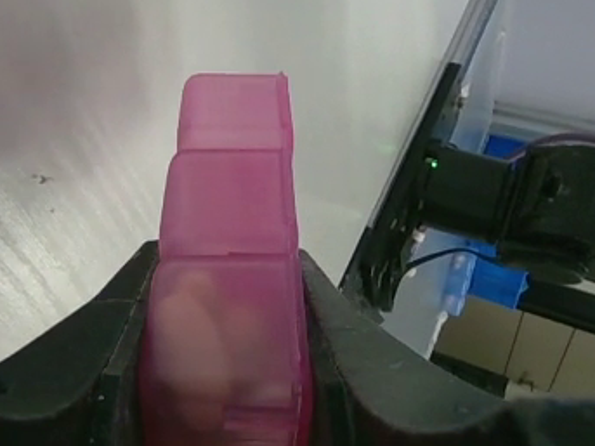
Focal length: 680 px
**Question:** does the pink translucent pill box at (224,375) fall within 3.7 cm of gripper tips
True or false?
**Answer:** false

